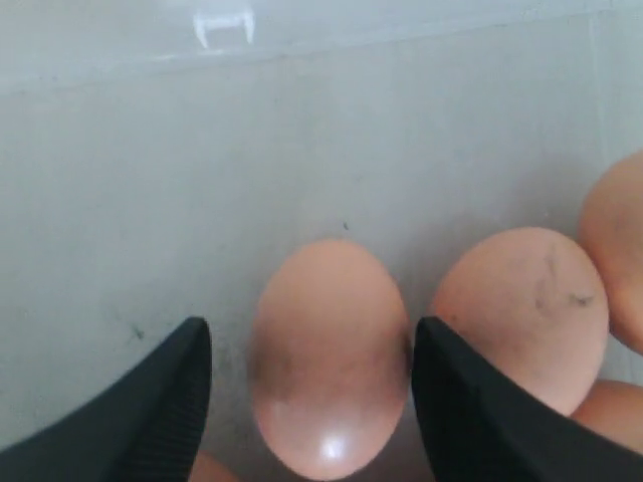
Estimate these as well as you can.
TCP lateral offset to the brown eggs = 0.3cm right
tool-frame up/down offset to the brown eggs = 0.6cm up
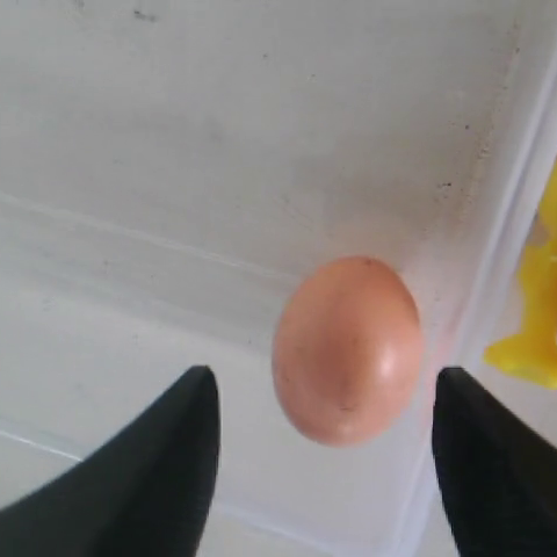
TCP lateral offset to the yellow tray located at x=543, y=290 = 5.0cm right
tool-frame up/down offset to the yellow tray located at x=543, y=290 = 1.7cm up
